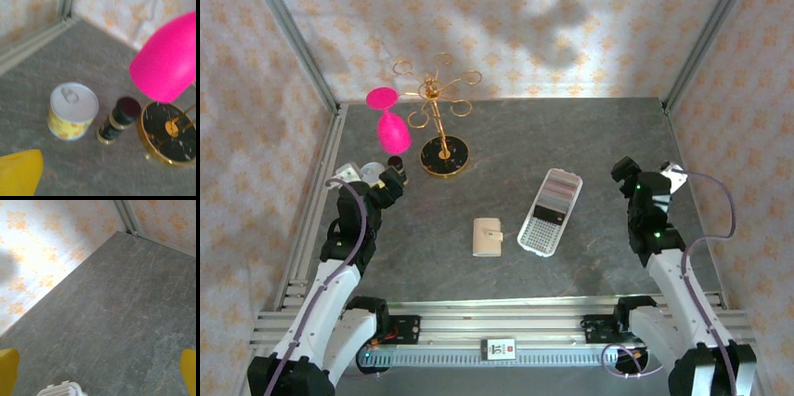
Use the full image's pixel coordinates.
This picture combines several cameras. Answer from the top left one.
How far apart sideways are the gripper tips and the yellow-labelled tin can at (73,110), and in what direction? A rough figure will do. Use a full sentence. I need to move sideways to line up with the yellow-labelled tin can at (73,110), and the move is 8 cm to the left.
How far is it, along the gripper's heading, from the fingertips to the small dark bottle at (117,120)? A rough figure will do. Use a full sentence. Along where the gripper points, the separation between its tips and the small dark bottle at (117,120) is 14 cm.
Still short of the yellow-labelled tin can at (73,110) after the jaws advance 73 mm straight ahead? yes
